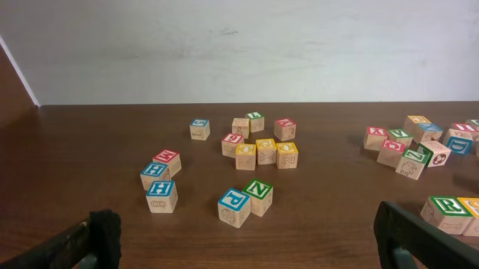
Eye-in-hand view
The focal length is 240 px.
| the blue-faced cube at 235,201 sideways correction (inches) | 0.2 to the left |
| depth of the red-faced cube at 391,150 (inches) | 14.9 |
| the red-faced cube at 391,150 side-to-side offset (inches) | 9.4 to the right |
| fingertips to the green-faced cube at 258,189 (inches) | 8.6 |
| the blue-faced cube at 235,201 distance along gripper axis (inches) | 6.2 |
